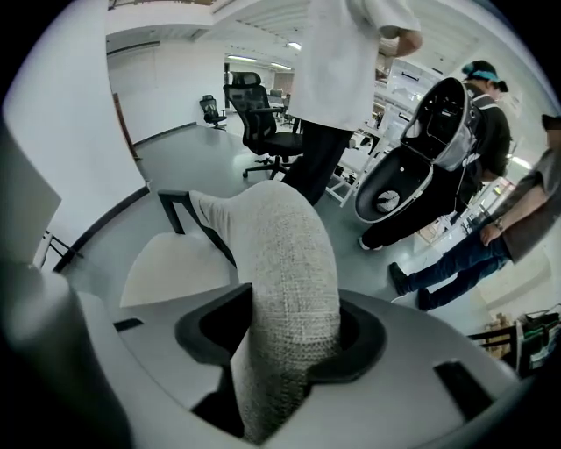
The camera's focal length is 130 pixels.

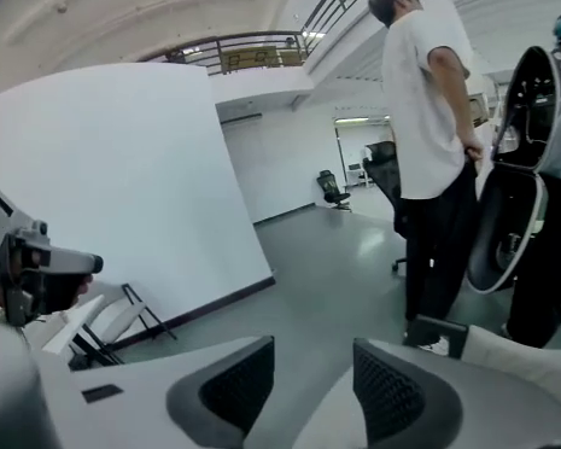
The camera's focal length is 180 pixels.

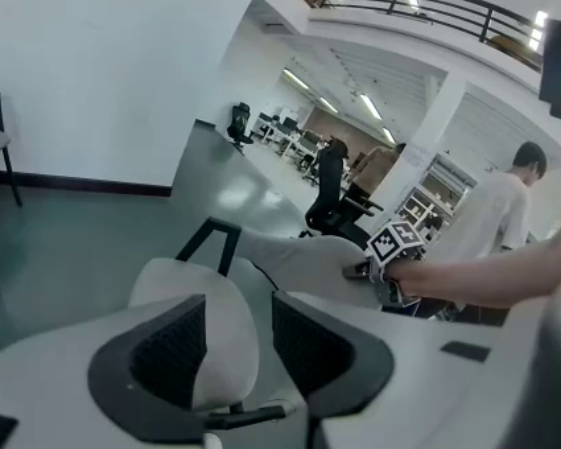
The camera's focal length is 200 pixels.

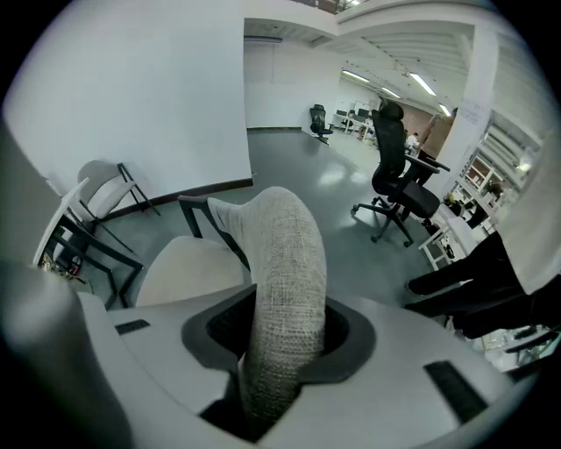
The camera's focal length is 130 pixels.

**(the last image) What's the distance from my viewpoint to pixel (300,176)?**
164.2 cm

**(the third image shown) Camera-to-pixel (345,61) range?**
316.2 cm

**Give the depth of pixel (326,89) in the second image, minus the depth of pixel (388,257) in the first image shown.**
228.5 cm

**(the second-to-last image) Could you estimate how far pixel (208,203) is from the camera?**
174.5 cm

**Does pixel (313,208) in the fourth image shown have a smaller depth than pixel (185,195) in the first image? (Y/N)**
N

